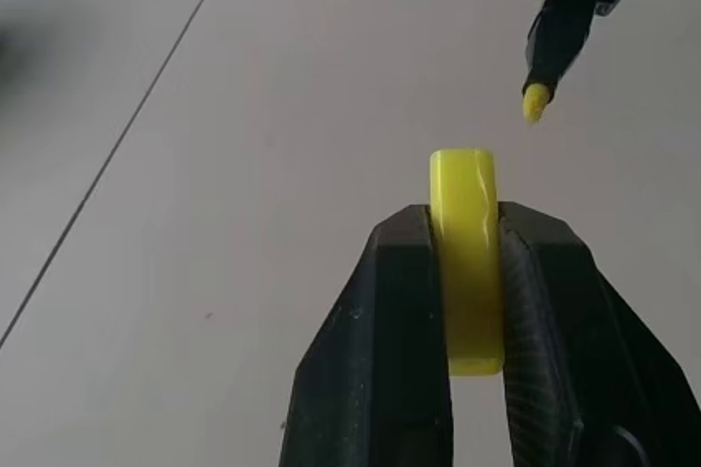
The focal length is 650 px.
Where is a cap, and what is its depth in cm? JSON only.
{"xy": [465, 256], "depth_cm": 9.0}
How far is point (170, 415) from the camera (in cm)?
21.3
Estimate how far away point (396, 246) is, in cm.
7.8
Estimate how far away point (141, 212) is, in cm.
27.4
